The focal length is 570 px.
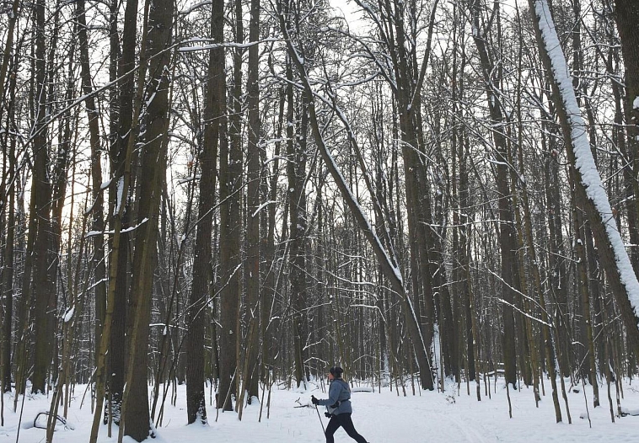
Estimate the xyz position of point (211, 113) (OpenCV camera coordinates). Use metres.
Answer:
(-2.08, -2.07, 10.96)

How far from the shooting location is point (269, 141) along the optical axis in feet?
41.0

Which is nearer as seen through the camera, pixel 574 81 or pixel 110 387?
pixel 110 387

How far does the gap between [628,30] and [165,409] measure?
13.6 metres

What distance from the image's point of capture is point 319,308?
29664mm

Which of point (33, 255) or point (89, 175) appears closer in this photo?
point (89, 175)

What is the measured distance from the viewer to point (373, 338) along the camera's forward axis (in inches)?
1585

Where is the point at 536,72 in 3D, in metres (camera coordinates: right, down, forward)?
(4.65, -3.18, 12.23)

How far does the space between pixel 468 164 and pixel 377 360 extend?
11.5m

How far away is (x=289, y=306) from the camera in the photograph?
1650 centimetres

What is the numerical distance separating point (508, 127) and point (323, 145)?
4713mm

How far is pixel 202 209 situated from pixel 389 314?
1666 centimetres

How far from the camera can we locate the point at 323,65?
14.2m

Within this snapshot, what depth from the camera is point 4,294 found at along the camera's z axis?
15.4 metres

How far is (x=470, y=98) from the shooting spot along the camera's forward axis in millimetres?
15008

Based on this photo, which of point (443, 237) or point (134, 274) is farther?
point (443, 237)

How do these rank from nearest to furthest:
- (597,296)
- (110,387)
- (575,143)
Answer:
(575,143) < (110,387) < (597,296)

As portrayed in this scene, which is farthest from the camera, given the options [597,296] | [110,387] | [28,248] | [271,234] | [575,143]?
[597,296]

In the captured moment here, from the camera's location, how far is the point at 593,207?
22.4ft

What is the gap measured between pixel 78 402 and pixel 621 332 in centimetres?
2457

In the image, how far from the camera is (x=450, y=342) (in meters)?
22.4

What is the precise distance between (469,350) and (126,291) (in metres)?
17.6

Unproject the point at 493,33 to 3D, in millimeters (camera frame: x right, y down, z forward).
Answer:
(5205, -5629, 17096)
